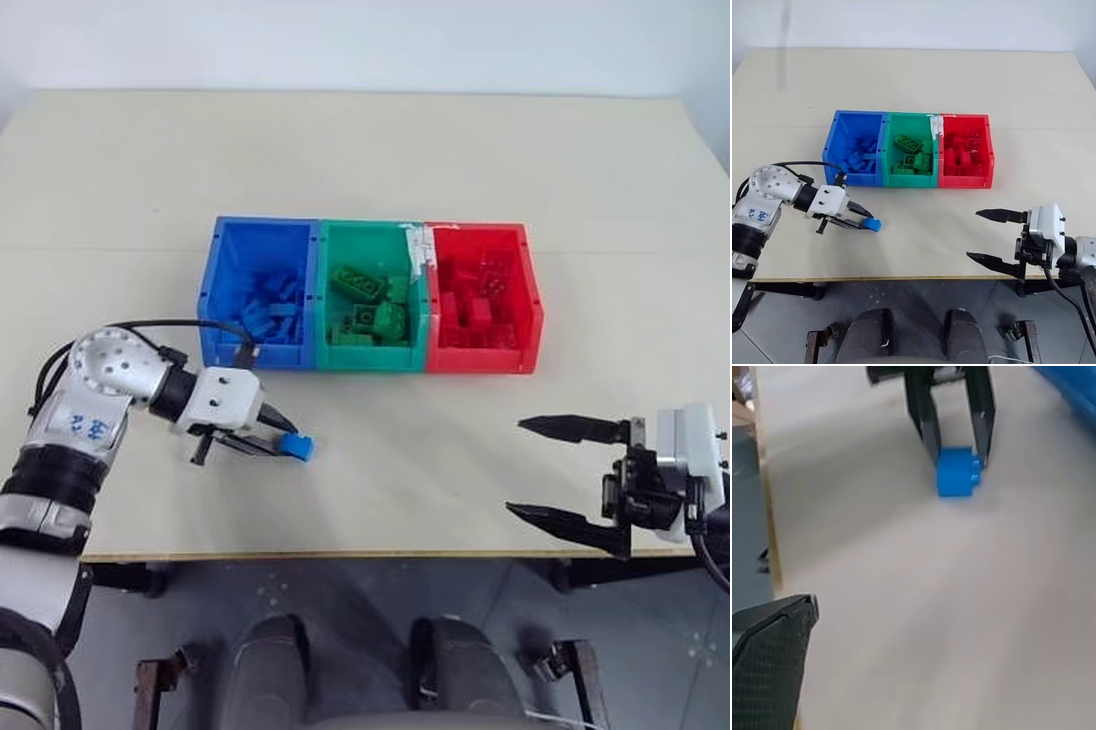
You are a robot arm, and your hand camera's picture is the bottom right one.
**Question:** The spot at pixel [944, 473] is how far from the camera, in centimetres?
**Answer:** The camera is 29.5 cm from the spot at pixel [944, 473].

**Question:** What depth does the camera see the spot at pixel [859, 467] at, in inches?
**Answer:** About 13.0 in.

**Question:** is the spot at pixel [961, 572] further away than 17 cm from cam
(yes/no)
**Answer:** Yes.

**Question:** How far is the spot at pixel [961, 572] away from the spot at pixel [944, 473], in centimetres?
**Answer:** Estimated: 7.0 cm.

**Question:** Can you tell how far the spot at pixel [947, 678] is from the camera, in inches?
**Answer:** Depth: 8.1 in.

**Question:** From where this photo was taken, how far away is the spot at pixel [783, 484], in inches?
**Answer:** That's 12.7 in.

